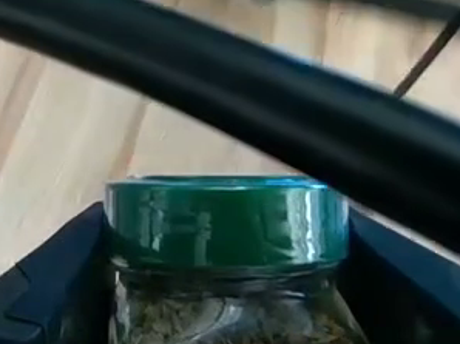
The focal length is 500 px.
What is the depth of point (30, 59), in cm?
40.2
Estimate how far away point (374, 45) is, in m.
0.43
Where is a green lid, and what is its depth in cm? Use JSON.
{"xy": [227, 225], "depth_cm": 7.2}
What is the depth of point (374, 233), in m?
0.09
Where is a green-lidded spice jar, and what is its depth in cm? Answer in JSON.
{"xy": [227, 320], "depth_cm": 6.9}
